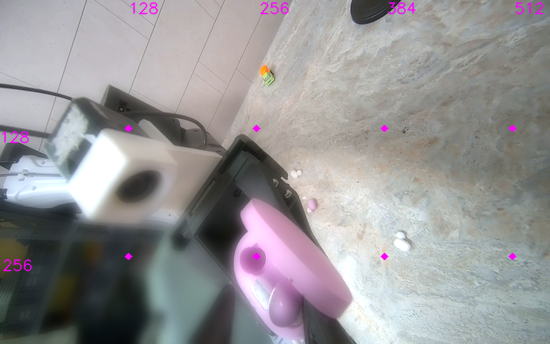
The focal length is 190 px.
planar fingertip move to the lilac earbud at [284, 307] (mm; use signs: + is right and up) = +11, -3
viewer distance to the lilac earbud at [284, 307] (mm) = 93
